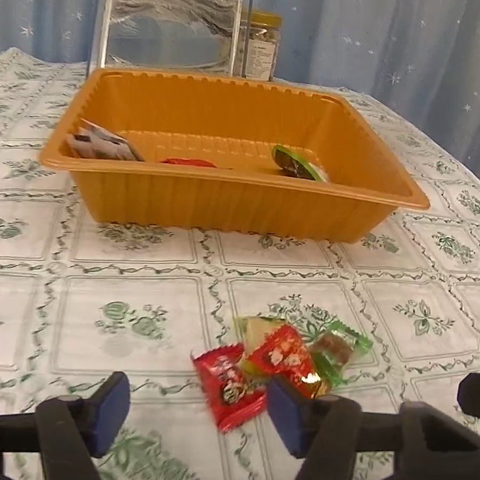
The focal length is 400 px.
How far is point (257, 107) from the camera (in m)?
0.383
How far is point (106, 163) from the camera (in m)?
0.221
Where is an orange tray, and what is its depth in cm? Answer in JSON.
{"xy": [225, 121], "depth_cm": 38.9}
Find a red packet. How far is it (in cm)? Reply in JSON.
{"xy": [234, 399], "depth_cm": 17.9}
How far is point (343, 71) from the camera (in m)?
0.717
